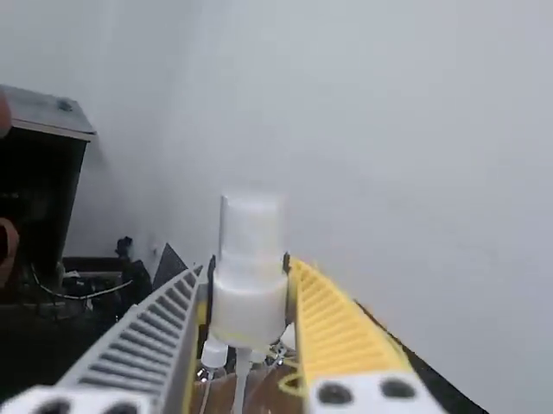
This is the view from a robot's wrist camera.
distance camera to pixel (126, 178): 171 cm
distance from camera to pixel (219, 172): 125 cm
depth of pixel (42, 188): 156 cm
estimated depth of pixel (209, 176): 130 cm
